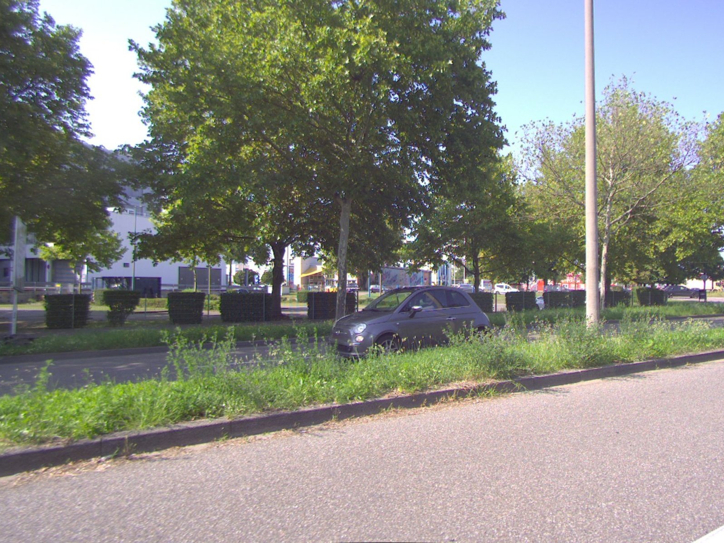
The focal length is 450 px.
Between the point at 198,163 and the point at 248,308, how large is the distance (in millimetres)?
9523

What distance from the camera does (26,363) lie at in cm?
920

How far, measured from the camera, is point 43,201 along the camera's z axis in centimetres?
1841

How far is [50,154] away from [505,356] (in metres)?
21.4

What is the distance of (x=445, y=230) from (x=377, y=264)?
4.94 metres

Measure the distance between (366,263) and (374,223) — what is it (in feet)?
16.5

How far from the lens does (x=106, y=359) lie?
31.6 feet

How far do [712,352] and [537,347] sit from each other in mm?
4391

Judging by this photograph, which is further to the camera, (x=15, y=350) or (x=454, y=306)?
(x=15, y=350)

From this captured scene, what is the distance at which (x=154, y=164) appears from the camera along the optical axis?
19756 millimetres

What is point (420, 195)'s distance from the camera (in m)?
20.0

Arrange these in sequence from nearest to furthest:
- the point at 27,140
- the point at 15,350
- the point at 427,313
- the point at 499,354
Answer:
1. the point at 499,354
2. the point at 427,313
3. the point at 15,350
4. the point at 27,140

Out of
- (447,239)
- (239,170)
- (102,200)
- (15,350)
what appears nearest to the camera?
(15,350)

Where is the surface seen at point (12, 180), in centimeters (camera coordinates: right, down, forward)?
(-1418, -358, 1908)

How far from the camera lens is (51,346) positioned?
10377 millimetres

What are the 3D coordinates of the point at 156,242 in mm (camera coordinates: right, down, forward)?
(-9808, -1324, 22009)

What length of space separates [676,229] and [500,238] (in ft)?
37.9

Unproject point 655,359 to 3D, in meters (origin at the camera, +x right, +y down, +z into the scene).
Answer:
(5.13, 1.48, 7.46)

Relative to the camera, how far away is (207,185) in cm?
1337

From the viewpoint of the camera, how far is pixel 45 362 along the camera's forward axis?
9455 millimetres

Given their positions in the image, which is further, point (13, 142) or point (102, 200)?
point (102, 200)

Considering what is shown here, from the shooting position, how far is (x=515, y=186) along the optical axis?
87.1ft

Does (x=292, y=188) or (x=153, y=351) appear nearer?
(x=153, y=351)
